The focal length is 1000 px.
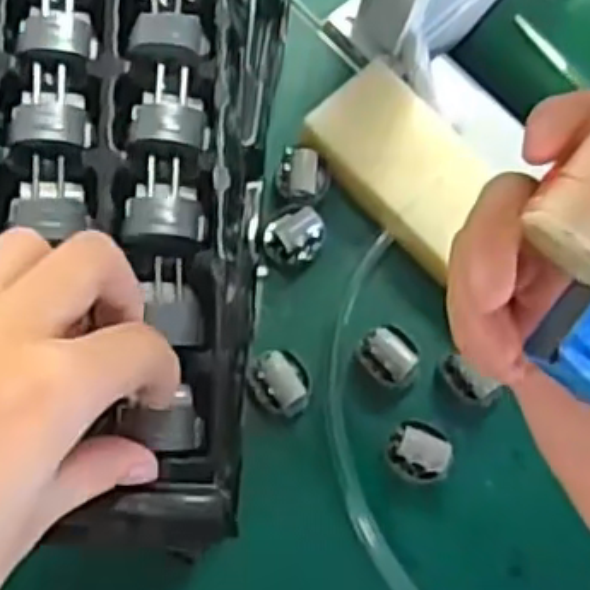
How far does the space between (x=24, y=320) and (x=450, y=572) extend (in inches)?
10.16

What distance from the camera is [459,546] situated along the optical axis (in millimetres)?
433

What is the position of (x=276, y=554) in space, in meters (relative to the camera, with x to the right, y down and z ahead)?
(-0.008, 0.113, 0.444)

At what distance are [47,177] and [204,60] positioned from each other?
6.5 cm

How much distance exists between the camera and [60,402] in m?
0.24

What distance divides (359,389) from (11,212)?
0.602ft

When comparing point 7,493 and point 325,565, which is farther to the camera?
point 325,565

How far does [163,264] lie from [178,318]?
0.062ft

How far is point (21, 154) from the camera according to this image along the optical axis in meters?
0.32

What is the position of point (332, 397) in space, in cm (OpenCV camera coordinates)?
(1.6, 4.5, 44.1)

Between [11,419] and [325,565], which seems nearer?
[11,419]

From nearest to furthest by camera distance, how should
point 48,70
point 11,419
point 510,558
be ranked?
point 11,419 < point 48,70 < point 510,558

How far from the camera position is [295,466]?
0.44m

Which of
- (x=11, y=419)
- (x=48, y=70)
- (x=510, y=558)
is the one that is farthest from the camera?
(x=510, y=558)

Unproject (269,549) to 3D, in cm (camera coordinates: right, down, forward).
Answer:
(-1.1, 11.1, 44.5)

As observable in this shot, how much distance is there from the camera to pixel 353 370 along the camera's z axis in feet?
1.45

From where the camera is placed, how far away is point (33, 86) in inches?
12.88

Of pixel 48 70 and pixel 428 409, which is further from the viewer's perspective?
pixel 428 409

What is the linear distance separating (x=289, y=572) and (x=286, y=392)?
3.21 inches

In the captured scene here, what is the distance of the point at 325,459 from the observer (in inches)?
17.32

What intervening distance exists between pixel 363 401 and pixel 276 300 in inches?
2.35

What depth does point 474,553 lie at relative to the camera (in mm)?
432

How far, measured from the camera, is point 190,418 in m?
0.32
